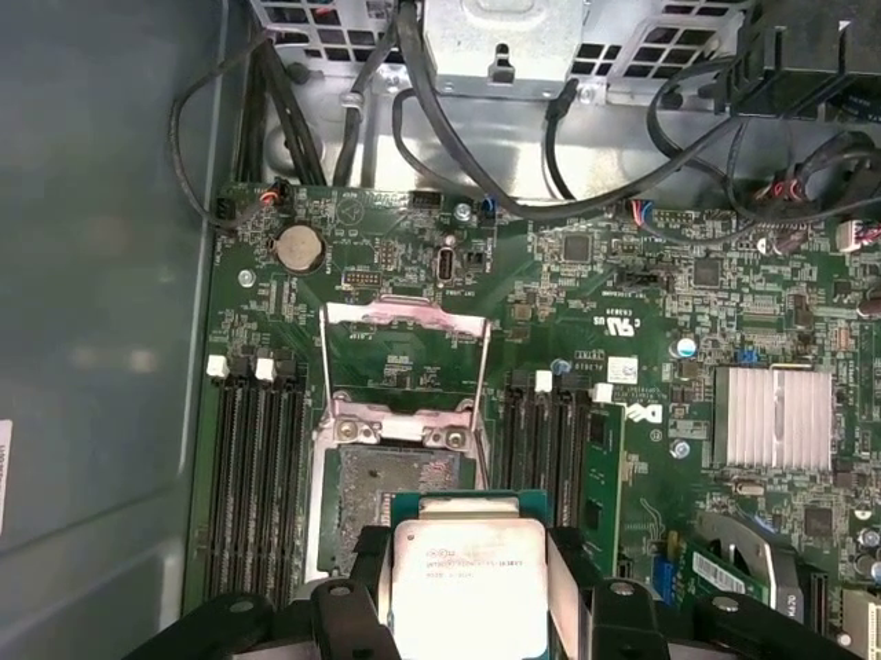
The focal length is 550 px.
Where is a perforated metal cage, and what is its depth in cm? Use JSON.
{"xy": [665, 44], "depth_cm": 22.8}
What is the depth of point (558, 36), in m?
0.17
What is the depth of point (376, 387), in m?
0.24
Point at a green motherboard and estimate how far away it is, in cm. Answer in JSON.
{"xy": [647, 289], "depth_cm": 24.1}
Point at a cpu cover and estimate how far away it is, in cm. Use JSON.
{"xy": [406, 314], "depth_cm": 24.1}
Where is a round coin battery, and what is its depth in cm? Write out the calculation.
Location: (298, 249)
Opposite edges: (281, 229), (318, 266)
Apparent size = √((318 - 281)² + (266 - 229)²) = 52 px
Real size ≈ 2.3 cm
Depth = focal length · real size / apparent size = 550 · 2.3 / 52 = 24.3 cm
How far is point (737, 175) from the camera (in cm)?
25.3
